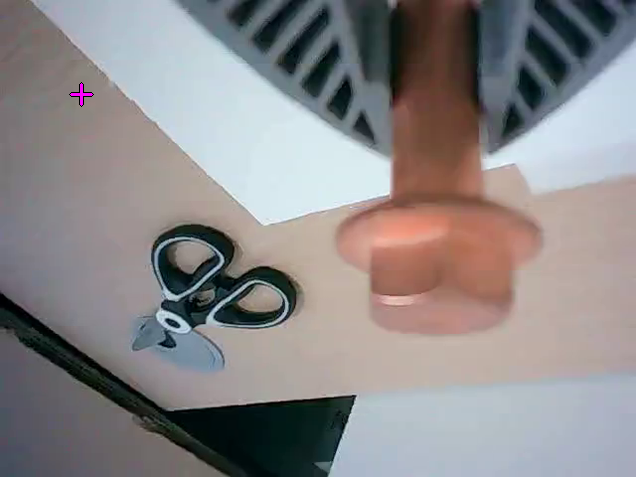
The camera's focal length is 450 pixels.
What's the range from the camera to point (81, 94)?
10.0 inches
